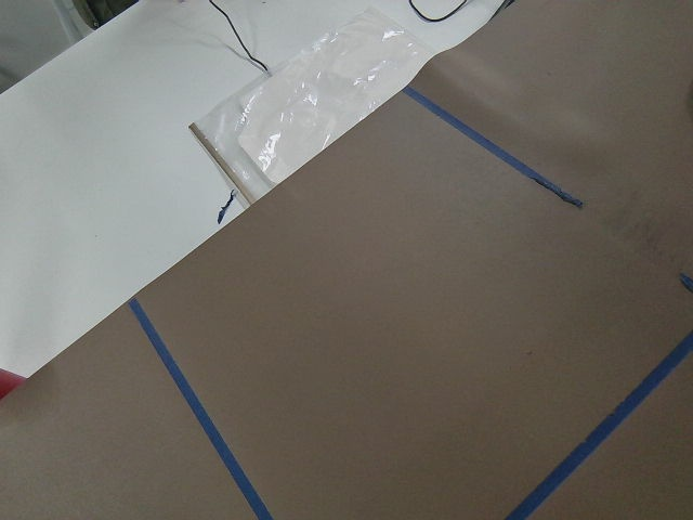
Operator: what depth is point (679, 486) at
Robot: Depth: 0.372 m.
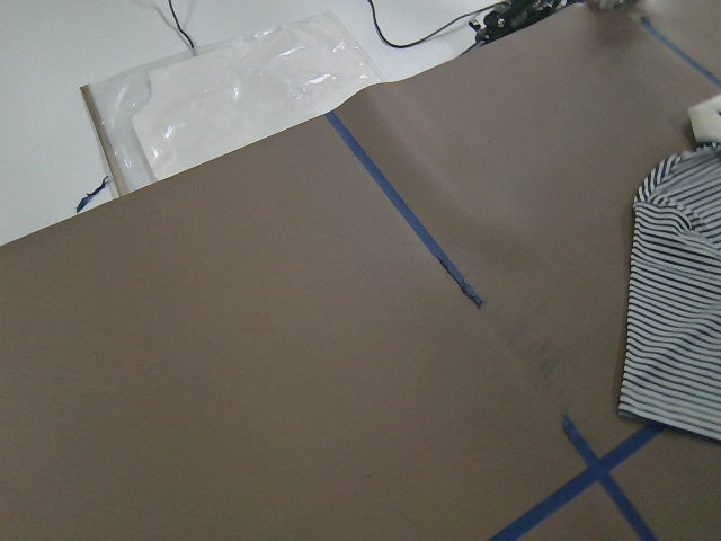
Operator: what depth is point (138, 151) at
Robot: Depth: 0.642 m.
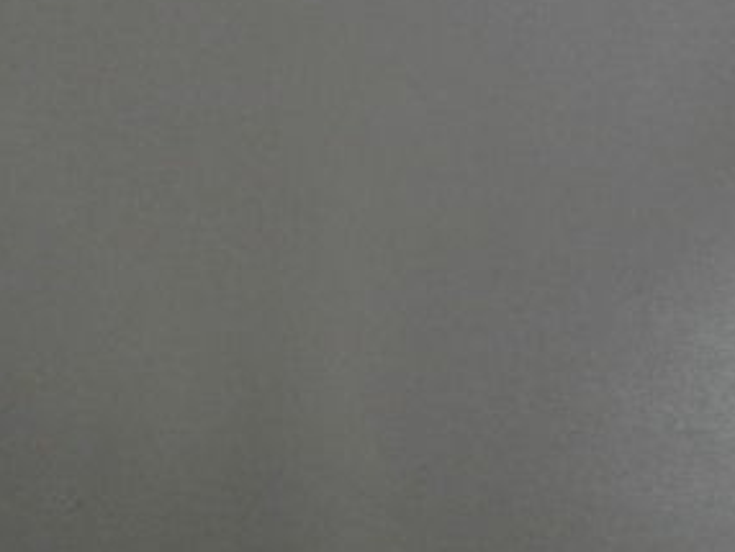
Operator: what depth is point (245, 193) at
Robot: Depth: 0.278 m.
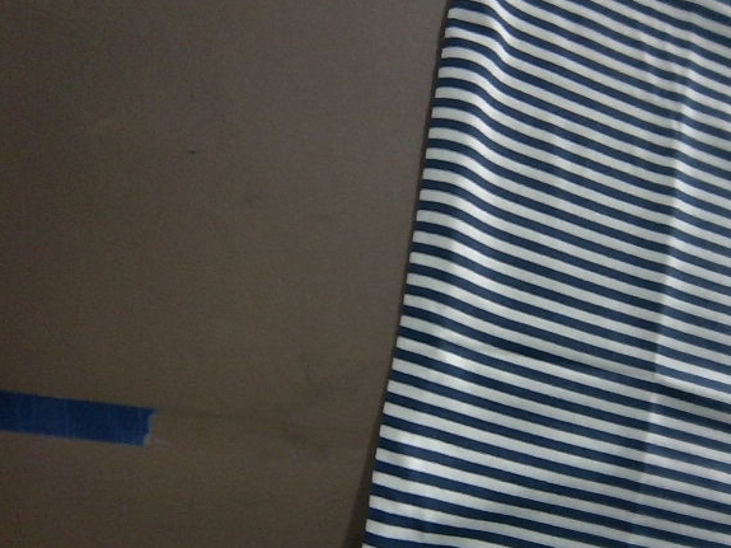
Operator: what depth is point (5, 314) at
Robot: Depth: 0.156 m.
